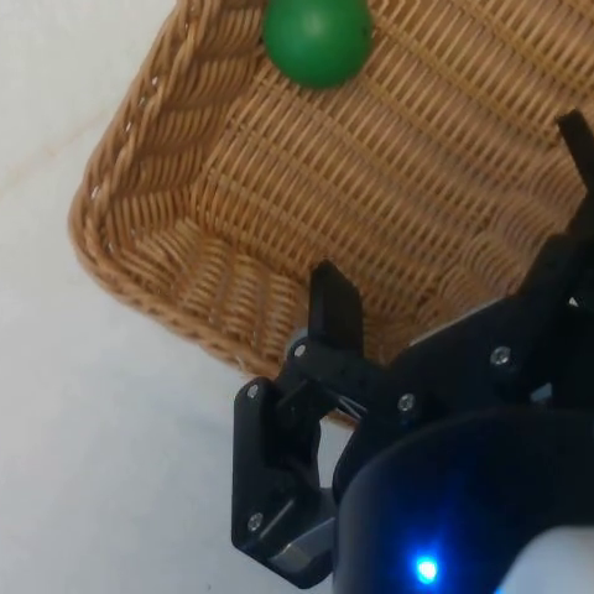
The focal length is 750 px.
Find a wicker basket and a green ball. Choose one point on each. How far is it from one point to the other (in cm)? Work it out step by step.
Wicker basket: at (129, 241), depth ≈ 33.9 cm
Green ball: at (318, 37), depth ≈ 30.4 cm
Difference across the image ≈ 11.7 cm
Depth difference = 33.9 − 30.4 = 3.5 cm
Total distance = √(difference across the image² + depth difference²) = √(11.7² + 3.5²) = 12.2 cm
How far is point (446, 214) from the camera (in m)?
0.359
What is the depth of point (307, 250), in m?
0.373
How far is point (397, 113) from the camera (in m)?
0.339
